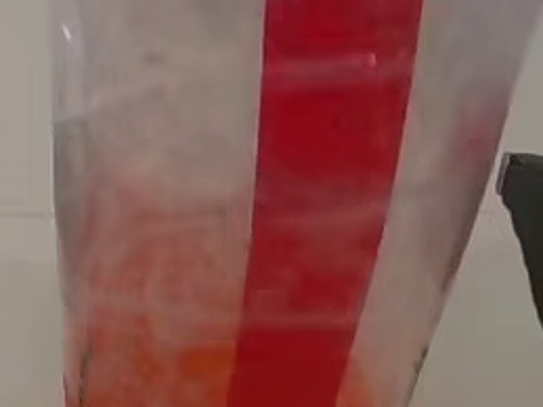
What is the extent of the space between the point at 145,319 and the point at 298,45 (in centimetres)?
3.3

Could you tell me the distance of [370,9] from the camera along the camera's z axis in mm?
67

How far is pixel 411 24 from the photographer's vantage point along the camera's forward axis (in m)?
0.067

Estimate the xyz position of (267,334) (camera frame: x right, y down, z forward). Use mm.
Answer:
(-1, 13, 87)

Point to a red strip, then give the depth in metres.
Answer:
(319, 105), 0.074 metres

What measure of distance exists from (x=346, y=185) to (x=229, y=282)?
0.051 ft

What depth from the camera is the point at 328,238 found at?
82 millimetres

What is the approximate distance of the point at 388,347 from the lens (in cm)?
9.4

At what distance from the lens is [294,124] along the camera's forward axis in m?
0.076

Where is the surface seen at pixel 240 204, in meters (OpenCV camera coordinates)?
(-0.003, 0.000, 0.081)

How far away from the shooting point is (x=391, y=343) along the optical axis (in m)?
0.094

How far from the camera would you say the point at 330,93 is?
0.240 feet

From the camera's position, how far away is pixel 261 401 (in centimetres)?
9.3
